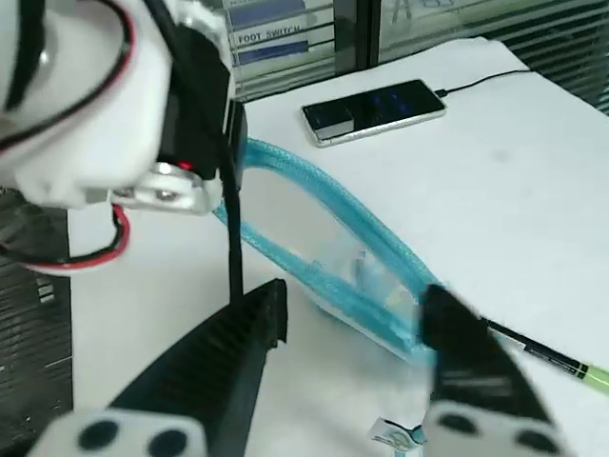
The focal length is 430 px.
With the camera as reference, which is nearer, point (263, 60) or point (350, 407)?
point (350, 407)

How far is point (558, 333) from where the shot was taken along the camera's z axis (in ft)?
1.07

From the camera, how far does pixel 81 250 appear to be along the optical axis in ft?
1.40

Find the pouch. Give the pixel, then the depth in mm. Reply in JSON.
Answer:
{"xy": [324, 239], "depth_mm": 384}

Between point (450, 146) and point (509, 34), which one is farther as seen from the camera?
point (509, 34)

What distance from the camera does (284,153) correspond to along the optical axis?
191 mm

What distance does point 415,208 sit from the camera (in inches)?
16.69

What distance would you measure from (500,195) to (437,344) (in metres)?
0.37

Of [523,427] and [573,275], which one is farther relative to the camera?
[573,275]

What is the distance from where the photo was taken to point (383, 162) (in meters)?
0.48

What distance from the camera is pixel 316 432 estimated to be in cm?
29.7

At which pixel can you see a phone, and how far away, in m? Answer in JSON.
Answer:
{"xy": [371, 107], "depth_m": 0.547}

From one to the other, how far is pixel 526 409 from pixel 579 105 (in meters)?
0.57

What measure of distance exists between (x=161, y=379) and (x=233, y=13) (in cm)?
60.3

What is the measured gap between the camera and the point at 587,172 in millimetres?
450

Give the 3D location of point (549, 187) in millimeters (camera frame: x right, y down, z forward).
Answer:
(239, -42, 439)

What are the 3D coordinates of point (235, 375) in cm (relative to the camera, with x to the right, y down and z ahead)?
(-1.7, 3.2, 9.3)

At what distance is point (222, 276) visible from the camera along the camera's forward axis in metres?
0.37

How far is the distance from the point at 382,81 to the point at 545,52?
0.39m
